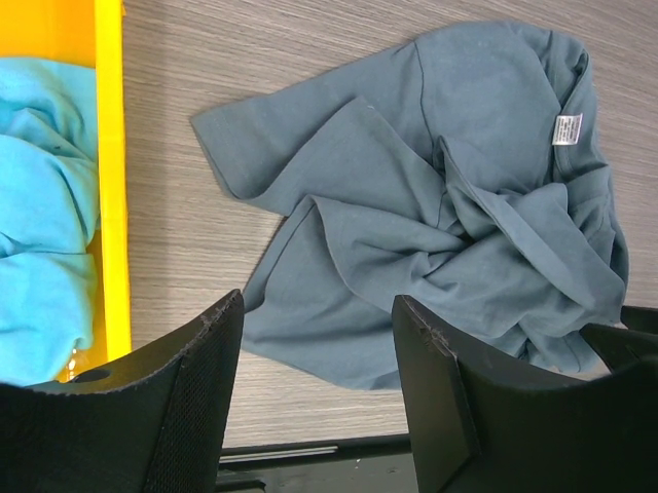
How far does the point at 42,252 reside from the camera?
22.9 cm

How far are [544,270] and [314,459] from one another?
9.86 inches

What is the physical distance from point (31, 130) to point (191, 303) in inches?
5.71

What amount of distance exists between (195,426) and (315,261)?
23.7cm

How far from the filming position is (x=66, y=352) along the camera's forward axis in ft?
0.757

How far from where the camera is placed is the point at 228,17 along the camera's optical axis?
0.280 meters

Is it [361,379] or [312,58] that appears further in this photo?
[361,379]

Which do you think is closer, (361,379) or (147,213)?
(147,213)

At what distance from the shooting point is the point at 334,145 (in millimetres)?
313

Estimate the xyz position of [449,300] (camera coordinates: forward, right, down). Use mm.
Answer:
(346, 103, 44)

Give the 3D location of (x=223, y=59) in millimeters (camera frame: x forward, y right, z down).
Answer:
(282, -75, -134)

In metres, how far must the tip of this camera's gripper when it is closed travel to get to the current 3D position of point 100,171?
0.145

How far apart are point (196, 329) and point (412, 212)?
27.1 centimetres

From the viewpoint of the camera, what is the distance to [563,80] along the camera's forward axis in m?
0.379

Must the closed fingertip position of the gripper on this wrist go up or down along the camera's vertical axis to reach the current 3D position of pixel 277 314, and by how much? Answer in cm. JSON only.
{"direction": "down", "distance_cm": 3.4}

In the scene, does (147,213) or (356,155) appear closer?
(147,213)

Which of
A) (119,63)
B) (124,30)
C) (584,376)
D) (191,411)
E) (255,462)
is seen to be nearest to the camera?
(191,411)

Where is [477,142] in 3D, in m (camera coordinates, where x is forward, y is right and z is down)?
(0.362, 0.133, -0.096)

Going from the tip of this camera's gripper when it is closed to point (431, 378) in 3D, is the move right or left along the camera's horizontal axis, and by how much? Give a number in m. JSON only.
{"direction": "right", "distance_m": 0.028}

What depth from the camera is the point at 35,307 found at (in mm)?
225

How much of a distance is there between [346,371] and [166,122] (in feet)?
0.777

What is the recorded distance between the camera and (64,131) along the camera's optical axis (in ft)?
0.795

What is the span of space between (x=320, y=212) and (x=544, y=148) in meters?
0.241

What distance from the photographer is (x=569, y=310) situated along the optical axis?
337mm

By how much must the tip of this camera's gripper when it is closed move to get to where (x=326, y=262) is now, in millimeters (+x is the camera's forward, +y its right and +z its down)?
(178, 0, -7)

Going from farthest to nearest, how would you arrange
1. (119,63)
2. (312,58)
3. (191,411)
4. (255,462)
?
(255,462) > (312,58) > (119,63) > (191,411)

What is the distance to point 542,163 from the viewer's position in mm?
388
